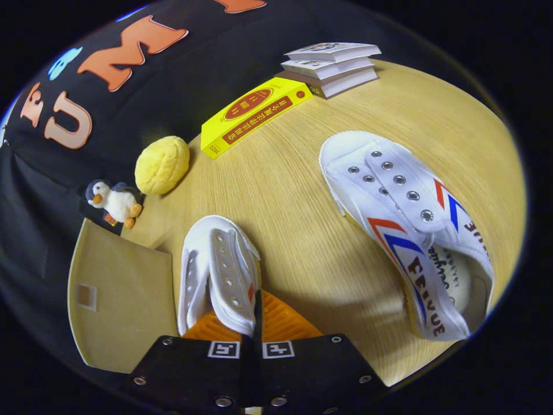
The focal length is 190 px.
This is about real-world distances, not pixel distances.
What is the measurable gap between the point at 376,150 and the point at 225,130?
290 millimetres

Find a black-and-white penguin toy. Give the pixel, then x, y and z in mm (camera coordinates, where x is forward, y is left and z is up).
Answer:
(116, 202), at (440, 502, 27)

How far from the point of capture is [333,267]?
15.5 cm

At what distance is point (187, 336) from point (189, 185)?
36.9 centimetres

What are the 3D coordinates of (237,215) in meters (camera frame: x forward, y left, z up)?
(0.251, 0.053, -0.013)

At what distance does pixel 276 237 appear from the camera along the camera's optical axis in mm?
202

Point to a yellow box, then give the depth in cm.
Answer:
(251,115), 31.6 cm

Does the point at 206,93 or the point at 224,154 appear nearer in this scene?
the point at 224,154

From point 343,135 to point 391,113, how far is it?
0.436 feet

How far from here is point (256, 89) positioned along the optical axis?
39.3 cm

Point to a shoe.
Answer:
[407, 231]

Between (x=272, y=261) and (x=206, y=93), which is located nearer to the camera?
(x=272, y=261)

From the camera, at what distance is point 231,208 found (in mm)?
263

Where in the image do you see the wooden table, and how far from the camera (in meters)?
(291, 191), 0.223 meters

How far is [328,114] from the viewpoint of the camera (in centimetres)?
25.8

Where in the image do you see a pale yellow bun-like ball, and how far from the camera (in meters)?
(162, 164), 0.352 meters

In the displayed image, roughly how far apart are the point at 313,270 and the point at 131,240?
566 millimetres

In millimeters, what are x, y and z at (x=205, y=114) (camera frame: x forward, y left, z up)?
(543, 231, 372)

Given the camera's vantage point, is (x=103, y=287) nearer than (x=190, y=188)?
Yes

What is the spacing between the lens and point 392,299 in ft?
0.371

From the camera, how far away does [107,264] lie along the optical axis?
154 millimetres

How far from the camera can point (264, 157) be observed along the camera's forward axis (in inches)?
11.13
